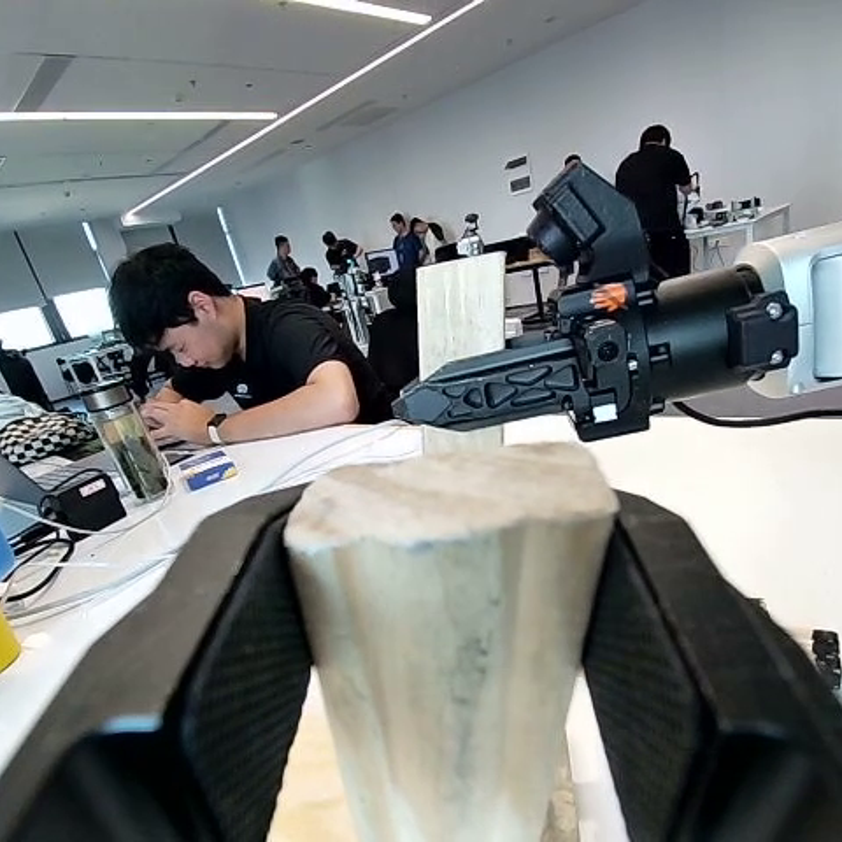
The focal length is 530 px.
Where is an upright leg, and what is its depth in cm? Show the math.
Location: (456, 613)
Edges: (311, 642), (583, 642)
Apparent span = 583 − 311 = 272 px
Actual span ≈ 4.0 cm
Depth = focal length × actual span ÷ apparent span = 530 × 4.0 ÷ 272 = 7.8 cm
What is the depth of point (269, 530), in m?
0.071
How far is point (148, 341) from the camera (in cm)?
97.6
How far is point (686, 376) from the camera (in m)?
0.192
